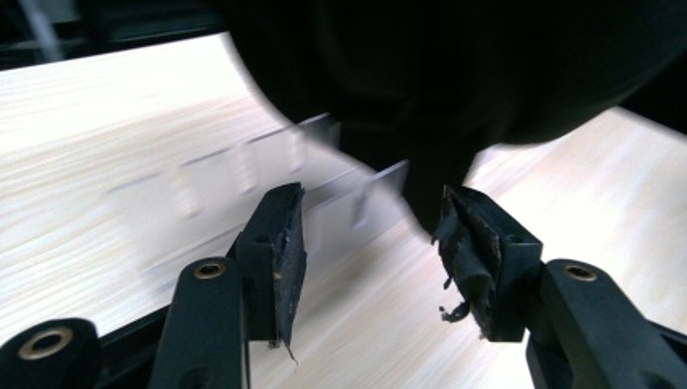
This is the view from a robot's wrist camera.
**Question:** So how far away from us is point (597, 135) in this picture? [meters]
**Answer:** 0.42 meters

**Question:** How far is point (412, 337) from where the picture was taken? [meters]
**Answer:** 0.21 meters

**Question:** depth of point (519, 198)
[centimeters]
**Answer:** 32 centimeters

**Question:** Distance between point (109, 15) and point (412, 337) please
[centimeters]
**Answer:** 118 centimeters

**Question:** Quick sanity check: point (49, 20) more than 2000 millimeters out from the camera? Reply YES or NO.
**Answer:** NO

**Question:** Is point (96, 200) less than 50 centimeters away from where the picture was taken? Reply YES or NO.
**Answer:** YES

